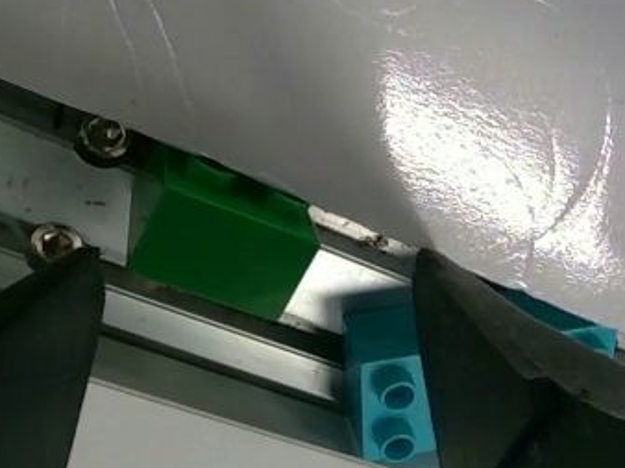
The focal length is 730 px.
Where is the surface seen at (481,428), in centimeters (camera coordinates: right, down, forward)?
(2.2, 2.6, 9.9)

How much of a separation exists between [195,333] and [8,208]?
0.054 metres

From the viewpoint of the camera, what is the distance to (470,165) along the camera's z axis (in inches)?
5.44

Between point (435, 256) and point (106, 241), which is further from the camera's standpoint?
point (106, 241)

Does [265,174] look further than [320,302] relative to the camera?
No

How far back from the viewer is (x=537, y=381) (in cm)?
8.4

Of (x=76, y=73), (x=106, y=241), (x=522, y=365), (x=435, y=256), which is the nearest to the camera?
(x=522, y=365)

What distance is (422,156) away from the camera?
13.6 cm

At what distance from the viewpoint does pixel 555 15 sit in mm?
127

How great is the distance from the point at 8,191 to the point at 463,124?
0.313 ft

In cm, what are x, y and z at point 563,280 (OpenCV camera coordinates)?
(5.2, 0.9, 15.5)

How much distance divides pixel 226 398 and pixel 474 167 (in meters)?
0.083

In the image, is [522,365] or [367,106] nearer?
[522,365]

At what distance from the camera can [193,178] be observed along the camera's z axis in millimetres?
130

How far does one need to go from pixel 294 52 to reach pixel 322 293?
0.246ft

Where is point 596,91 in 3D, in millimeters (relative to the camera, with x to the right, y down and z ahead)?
(53, -27, 135)

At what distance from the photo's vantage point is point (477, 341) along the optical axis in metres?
0.100

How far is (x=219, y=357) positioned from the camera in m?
0.184

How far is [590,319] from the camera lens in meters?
0.162

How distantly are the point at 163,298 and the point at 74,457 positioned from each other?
0.134 ft

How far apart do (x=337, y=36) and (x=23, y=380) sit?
0.074m

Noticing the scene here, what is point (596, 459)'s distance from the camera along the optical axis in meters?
0.064

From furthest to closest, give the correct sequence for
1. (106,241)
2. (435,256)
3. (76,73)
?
(106,241) → (435,256) → (76,73)
